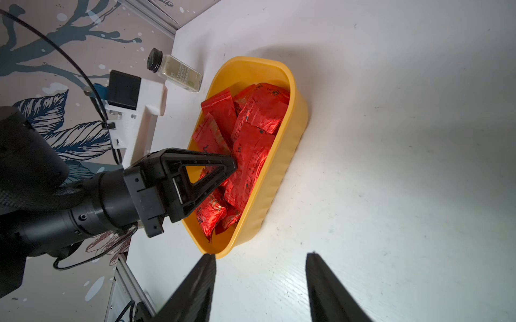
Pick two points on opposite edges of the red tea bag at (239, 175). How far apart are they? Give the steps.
Physical size ≈ 10.7 cm
Edges: (228, 202), (259, 129)
Size in pixels = sqrt((259 - 228)^2 + (202 - 129)^2) = 79 px
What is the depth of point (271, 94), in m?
0.224
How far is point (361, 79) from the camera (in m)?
0.212
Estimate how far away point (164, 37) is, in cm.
61.5
